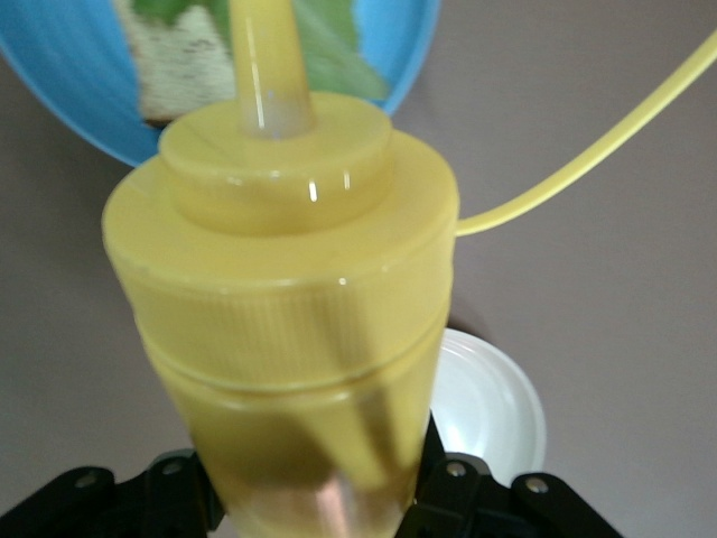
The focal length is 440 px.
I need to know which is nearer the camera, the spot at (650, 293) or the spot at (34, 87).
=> the spot at (34, 87)
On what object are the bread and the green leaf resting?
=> A blue plate
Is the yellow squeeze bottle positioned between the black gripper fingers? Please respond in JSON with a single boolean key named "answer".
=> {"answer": true}
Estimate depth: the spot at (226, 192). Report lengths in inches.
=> ~2.6 in
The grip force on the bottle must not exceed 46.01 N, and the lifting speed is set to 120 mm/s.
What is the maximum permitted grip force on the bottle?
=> 46.01 N
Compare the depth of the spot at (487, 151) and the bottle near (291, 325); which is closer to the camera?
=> the bottle near (291, 325)
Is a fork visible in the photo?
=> No
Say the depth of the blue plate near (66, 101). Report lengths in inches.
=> ~7.7 in
